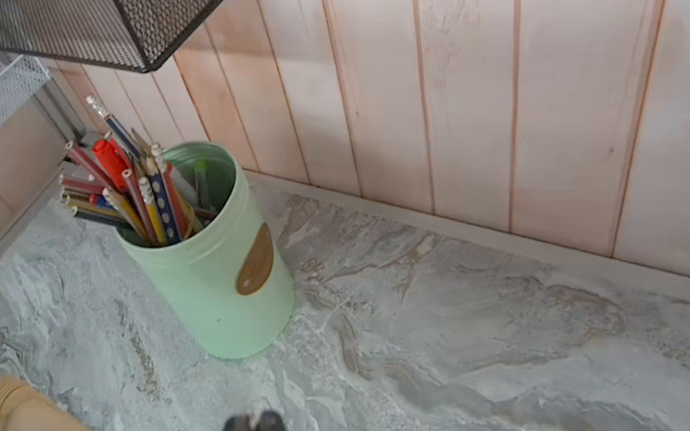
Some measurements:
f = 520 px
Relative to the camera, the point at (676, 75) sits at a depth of 349 millimeters.
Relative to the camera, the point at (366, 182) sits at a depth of 551 millimeters.
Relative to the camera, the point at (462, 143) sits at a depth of 458 millimeters.
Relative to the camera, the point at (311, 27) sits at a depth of 435 millimeters.
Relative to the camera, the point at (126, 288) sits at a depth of 548 millimeters.
